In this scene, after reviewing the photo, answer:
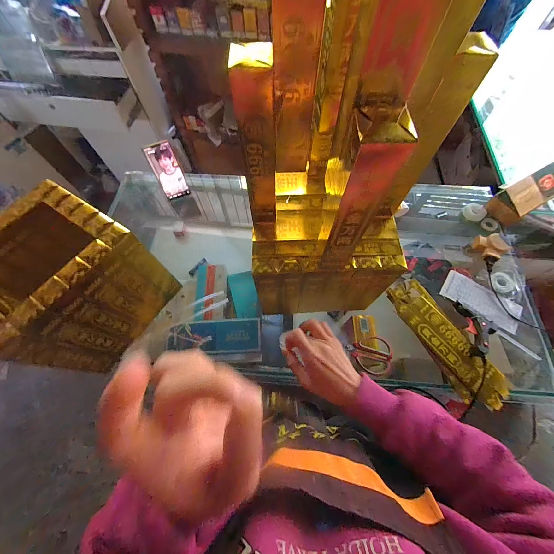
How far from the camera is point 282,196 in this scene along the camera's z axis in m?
0.450

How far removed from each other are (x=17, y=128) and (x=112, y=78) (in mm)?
502

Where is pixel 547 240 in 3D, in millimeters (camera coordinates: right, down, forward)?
(1001, -136, 892)

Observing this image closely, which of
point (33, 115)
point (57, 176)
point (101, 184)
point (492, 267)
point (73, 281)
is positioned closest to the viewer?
point (73, 281)

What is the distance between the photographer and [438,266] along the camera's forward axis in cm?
84.3

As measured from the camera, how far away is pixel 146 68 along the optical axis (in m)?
1.166

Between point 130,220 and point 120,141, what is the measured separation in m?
0.886

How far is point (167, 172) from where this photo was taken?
0.669m

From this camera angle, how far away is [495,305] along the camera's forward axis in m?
0.589

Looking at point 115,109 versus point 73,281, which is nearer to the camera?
point 73,281

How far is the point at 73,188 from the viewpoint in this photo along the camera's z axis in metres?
1.398

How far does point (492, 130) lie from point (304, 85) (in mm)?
2452

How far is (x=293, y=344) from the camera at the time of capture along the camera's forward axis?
357 millimetres

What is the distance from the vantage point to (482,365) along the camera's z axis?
0.514m

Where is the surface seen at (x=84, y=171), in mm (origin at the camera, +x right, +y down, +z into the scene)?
(-1224, -672, 1535)

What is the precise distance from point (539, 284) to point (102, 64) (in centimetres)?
221.7

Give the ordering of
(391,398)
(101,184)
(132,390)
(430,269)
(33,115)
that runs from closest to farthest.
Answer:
(132,390) → (391,398) → (430,269) → (33,115) → (101,184)

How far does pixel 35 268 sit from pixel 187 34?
1.255 m

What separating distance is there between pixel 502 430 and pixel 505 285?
107.6 centimetres

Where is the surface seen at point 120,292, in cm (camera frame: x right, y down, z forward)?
(-29.4, 3.0, 45.2)

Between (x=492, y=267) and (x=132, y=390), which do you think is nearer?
(x=132, y=390)

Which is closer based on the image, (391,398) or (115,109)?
(391,398)

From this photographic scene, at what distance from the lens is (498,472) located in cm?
27.3
